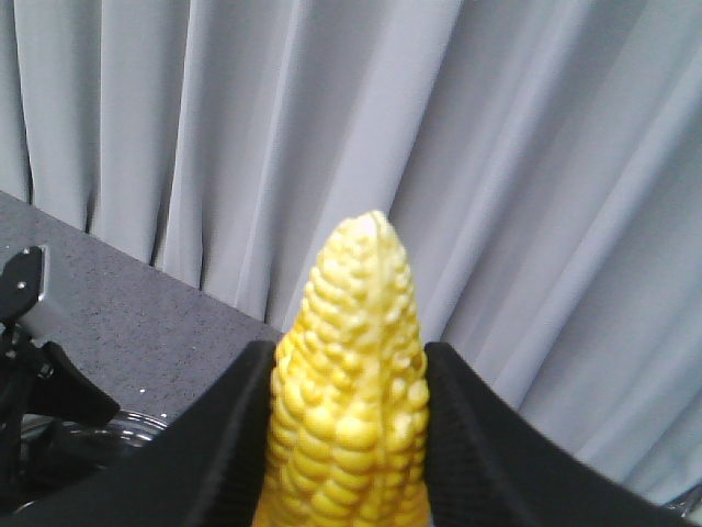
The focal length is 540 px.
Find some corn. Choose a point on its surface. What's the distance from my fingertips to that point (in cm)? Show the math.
Where the fingertips would meet: pixel (352, 382), depth ≈ 12.0 cm
Corn: pixel (349, 414), depth ≈ 9.8 cm
Ahead = object depth − fingertip depth = 9.8 − 12.0 = -2.2 cm
Right of the fingertips ≈ -0.1 cm
Down from the fingertips ≈ 0.0 cm
Distance = √(ahead² + right² + down²) = √((-2.2)² + (-0.1)² + 0.0²) = 2.2 cm
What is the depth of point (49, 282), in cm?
31.4
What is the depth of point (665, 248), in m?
0.571
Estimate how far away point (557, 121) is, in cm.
55.5
